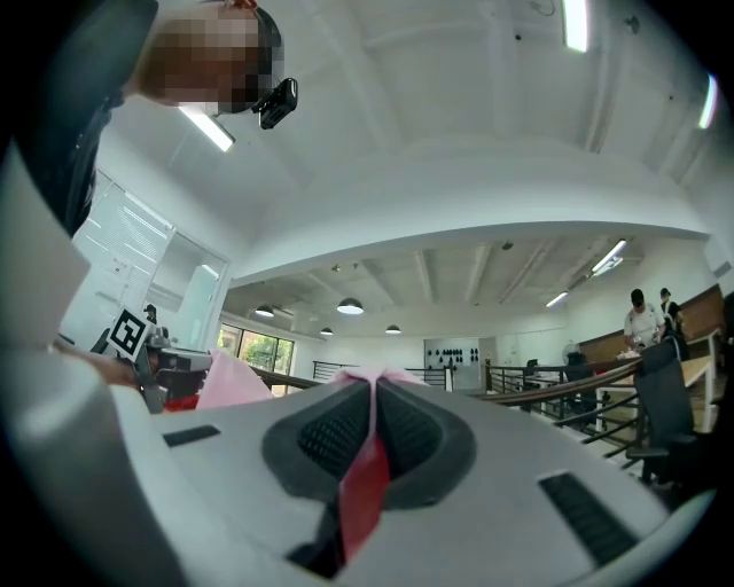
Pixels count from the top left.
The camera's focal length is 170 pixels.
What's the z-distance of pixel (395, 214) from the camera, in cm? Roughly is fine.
159
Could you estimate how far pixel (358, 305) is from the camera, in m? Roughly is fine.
3.42
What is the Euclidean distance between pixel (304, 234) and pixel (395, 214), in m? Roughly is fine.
1.17
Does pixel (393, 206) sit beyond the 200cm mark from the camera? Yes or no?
No.
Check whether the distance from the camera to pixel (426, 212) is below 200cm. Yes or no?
Yes.
